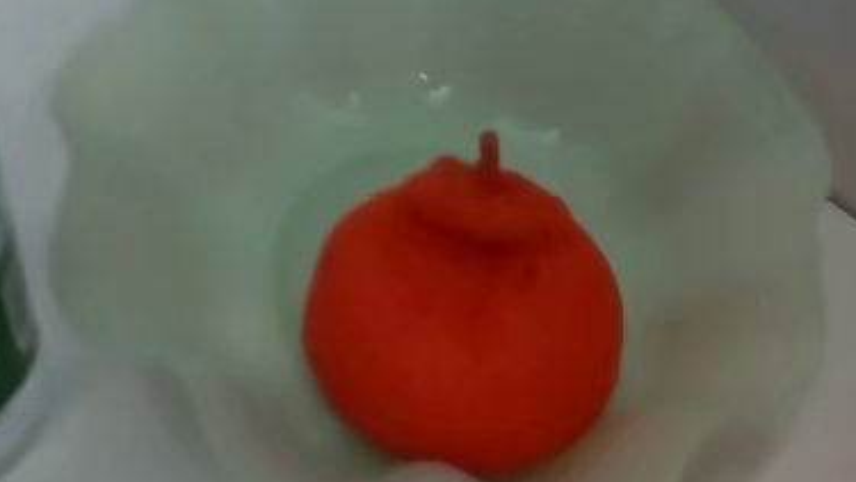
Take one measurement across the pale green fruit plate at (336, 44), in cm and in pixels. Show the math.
Real span ~ 20.4 cm
Opposite edges: (69, 179), (816, 256)
Span in pixels = sqrt((816 - 69)**2 + (256 - 179)**2) = 751 px
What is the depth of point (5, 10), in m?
0.478
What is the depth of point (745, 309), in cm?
38.9
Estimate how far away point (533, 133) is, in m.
0.451
